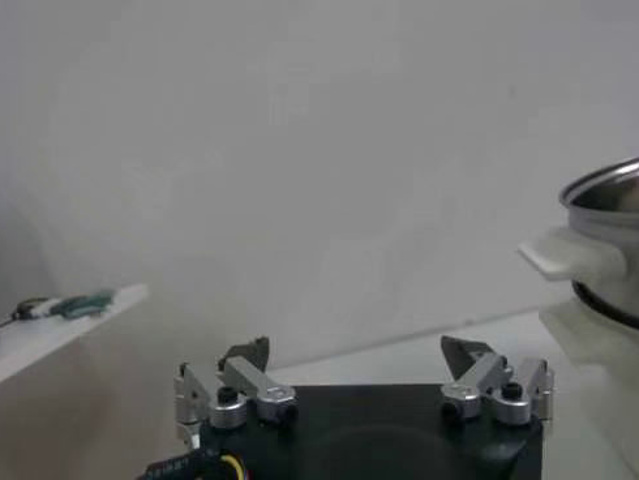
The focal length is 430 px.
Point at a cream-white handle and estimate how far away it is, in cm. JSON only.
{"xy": [569, 257], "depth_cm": 27.1}
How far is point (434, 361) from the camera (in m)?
0.584
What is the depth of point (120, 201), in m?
0.695
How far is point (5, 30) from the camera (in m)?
0.659
